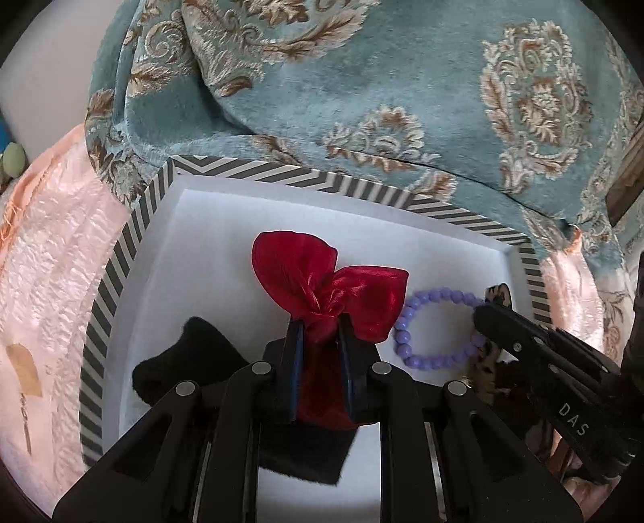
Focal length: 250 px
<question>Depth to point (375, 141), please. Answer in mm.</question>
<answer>Approx. 193 millimeters.</answer>
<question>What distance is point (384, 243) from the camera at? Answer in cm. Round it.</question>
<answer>Approx. 18 centimeters.</answer>
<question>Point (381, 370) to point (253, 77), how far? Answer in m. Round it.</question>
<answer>Approx. 0.22 meters.</answer>
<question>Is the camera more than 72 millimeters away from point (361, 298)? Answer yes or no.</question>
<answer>Yes.</answer>
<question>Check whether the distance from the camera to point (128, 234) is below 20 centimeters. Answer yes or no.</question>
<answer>Yes.</answer>
